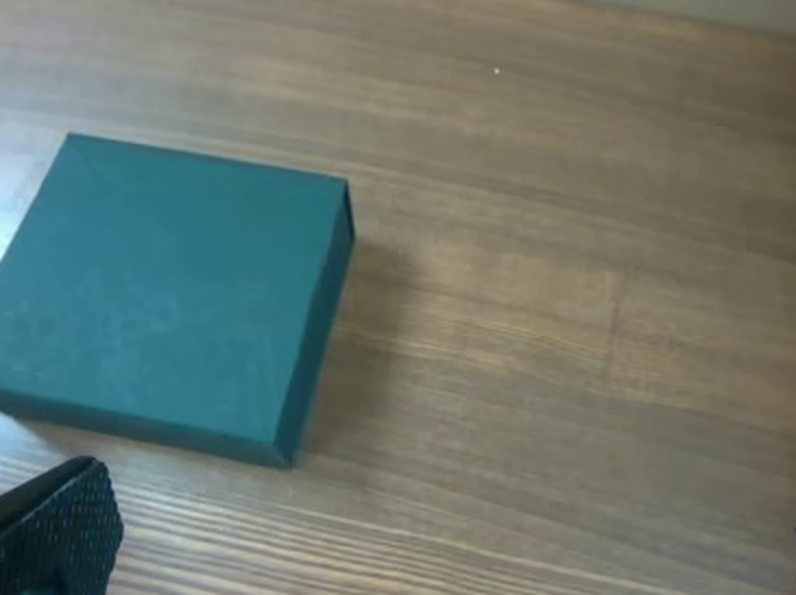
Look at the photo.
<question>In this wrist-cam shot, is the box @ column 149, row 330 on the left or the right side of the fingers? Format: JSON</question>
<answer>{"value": "left"}</answer>
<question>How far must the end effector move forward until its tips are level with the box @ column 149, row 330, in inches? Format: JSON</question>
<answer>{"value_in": 11.5}</answer>
